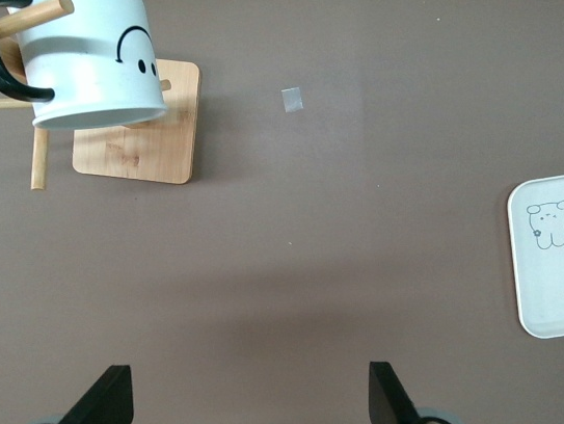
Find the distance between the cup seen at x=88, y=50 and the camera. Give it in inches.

10.1 in

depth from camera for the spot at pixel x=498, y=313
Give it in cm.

55.2 cm

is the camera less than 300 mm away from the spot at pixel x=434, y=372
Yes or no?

no

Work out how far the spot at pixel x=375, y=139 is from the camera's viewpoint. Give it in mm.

541 mm

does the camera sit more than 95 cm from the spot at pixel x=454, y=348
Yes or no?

no

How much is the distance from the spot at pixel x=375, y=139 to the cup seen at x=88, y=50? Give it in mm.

377 mm

